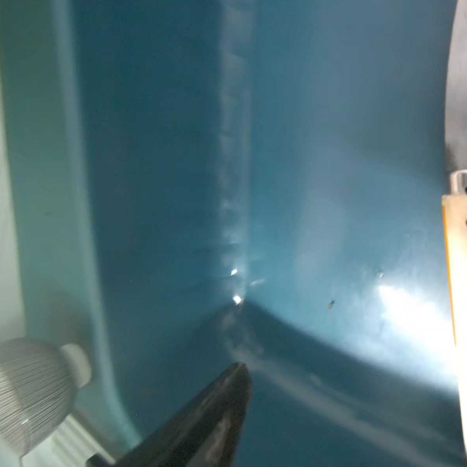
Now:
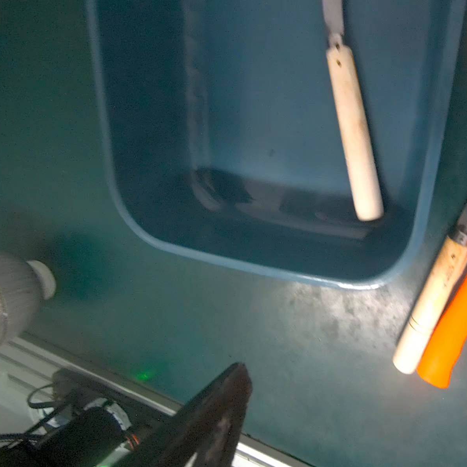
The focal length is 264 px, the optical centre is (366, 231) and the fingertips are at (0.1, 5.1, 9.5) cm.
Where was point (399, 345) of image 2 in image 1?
out of view
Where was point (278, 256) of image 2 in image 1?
out of view
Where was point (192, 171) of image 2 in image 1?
[220, 313]
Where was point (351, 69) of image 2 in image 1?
out of view
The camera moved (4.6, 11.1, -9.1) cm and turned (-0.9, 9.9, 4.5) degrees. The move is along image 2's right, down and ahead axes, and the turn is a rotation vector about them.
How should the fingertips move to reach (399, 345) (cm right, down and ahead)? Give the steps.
In image 1: out of view, so can't triangulate
Depth by eye: about 25.5 cm
Right of the camera: about 3.2 cm
Down from the camera: about 10.3 cm
Offset = (right, down, depth) - fingertips = (3.2, 10.3, 25.5) - (0.1, 5.1, 9.5) = (3.1, 5.2, 16.0) cm
Between the fingers? no
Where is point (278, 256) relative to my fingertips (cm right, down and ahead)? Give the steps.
In image 1: out of view, so can't triangulate
Depth by eye: about 21.1 cm
Right of the camera: about -7.1 cm
Down from the camera: about 1.8 cm
Offset = (right, down, depth) - fingertips = (-7.1, 1.8, 21.1) - (0.1, 5.1, 9.5) = (-7.2, -3.3, 11.6) cm
Between the fingers? no
